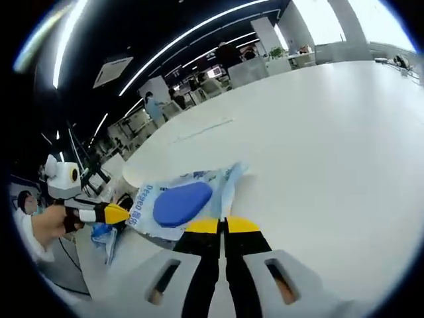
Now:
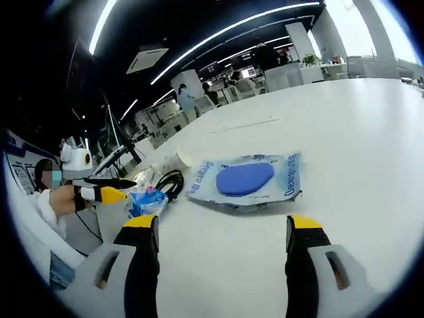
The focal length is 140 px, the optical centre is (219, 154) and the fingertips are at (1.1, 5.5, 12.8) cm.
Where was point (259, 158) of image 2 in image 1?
[197, 175]
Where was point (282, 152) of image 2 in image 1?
[223, 165]
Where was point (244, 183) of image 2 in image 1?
[178, 210]
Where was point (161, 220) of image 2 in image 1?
[113, 252]
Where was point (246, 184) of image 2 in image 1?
[180, 211]
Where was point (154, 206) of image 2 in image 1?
[105, 238]
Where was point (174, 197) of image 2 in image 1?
[124, 225]
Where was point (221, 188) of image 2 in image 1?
[156, 217]
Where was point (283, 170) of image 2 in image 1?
[219, 190]
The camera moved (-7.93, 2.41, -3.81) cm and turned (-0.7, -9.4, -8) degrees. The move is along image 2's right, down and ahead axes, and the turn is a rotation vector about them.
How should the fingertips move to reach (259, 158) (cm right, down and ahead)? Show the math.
Same point in image 1: (197, 175)
Lens distortion: small
Corrected for the turn = (197, 175) rotated by (0.7, 9.4, 8) degrees = (218, 171)
Parallax in x = 218 - 259 = -41 px
Pixels from centre = 218 - 219 = -1 px
Depth = (focal length * move right - pixels from centre * move ahead) / parallax = (140 * (-7.93) - (-1) * (-3.81)) / (-41) = (-1110.2 - 3.81) / (-41) = -1114.01 / (-41) = 27.2 cm
Right of the camera ~ 7.9 cm
Down from the camera ~ 0.7 cm
From the fingertips = (right, down, depth) - fingertips = (7.9, 0.7, 27.2) - (1.1, 5.5, 12.8) = (6.8, -4.8, 14.4) cm
Between the fingers? no
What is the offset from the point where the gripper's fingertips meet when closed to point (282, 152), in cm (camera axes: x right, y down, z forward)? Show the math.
Same point in image 1: (223, 165)
Lens distortion: too large to triangulate
Estimated depth ~ 26.4 cm
Right of the camera ~ 12.7 cm
Down from the camera ~ -0.4 cm
From the fingertips = (right, down, depth) - fingertips = (12.7, -0.4, 26.4) - (1.1, 5.5, 12.8) = (11.6, -5.9, 13.6) cm
Between the fingers? no
